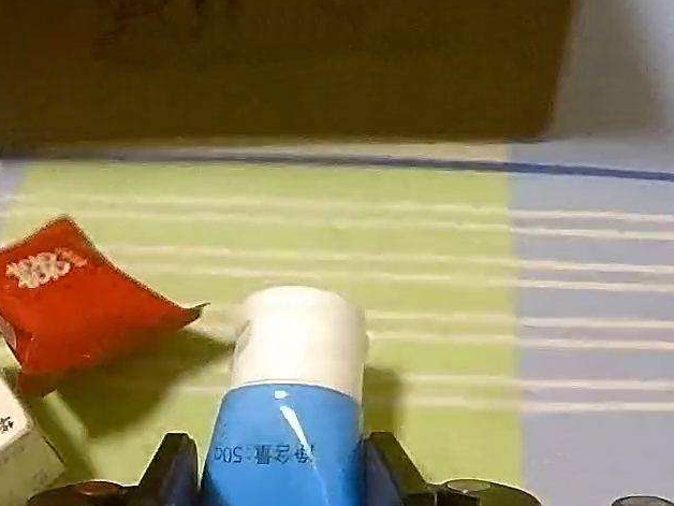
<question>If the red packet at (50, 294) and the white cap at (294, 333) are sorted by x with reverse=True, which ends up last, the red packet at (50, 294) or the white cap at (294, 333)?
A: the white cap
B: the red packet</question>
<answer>B</answer>
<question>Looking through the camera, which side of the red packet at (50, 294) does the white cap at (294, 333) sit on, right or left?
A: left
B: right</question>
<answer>B</answer>
